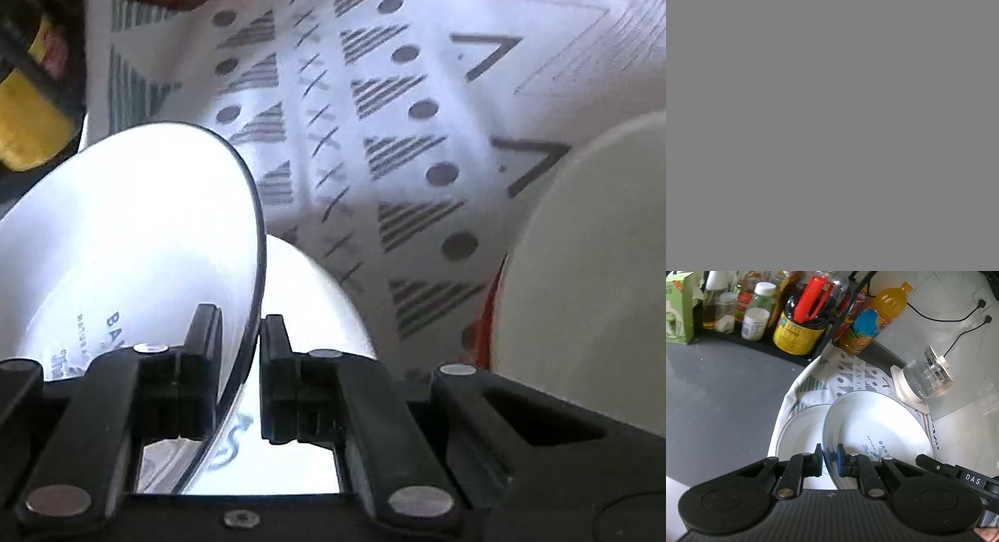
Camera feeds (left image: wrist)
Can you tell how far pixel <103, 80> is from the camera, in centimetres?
37.4cm or so.
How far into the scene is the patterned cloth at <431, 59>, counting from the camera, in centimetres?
34.8cm from the camera.
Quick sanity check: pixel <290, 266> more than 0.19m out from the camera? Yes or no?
yes
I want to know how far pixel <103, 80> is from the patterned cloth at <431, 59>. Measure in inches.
I get 8.4in.
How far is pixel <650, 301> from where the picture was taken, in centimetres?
Maybe 22.0cm.
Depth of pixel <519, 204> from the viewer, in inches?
The depth is 11.6in.
